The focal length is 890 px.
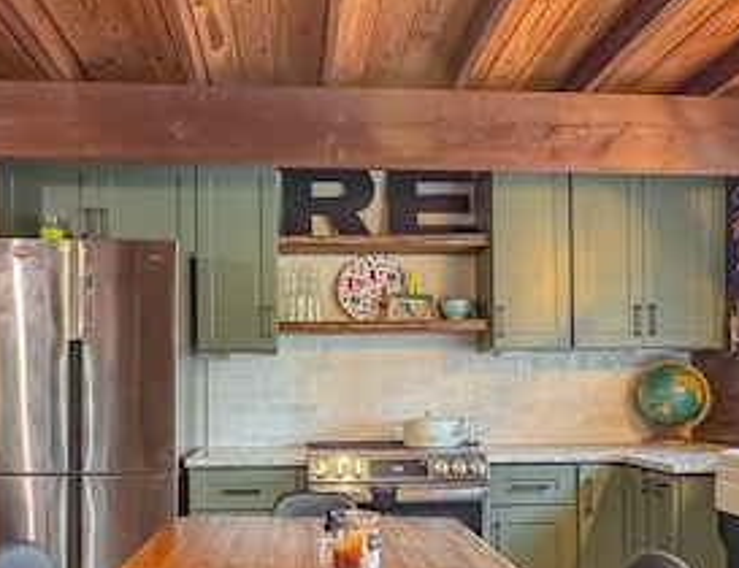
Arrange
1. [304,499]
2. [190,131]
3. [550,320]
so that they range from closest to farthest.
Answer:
[304,499] → [190,131] → [550,320]

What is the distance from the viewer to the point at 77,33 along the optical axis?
9.68 ft

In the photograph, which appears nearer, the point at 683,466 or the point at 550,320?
the point at 683,466

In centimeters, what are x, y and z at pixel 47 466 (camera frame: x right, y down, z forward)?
(-130, 74, 345)

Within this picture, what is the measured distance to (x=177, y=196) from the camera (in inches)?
156

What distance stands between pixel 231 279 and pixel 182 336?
35cm

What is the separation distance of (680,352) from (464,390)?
1.09m

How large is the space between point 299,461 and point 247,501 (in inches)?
10.9

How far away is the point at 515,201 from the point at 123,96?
181cm

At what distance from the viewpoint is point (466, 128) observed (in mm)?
3424

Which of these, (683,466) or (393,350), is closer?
(683,466)

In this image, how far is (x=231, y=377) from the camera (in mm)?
4231

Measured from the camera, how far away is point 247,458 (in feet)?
12.4

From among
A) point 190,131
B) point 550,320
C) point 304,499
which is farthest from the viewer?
point 550,320

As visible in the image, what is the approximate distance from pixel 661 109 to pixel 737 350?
4.06ft

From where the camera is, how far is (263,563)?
6.27 feet

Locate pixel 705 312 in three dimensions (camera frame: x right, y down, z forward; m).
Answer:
(1.53, 0.15, 4.19)

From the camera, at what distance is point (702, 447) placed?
158 inches

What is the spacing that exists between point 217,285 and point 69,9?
1474mm

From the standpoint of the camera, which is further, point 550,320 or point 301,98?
point 550,320

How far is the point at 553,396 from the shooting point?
4.36 metres

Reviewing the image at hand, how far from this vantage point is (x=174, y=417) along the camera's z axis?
354cm

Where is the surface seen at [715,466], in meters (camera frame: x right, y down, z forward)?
(1.26, 0.68, 3.28)
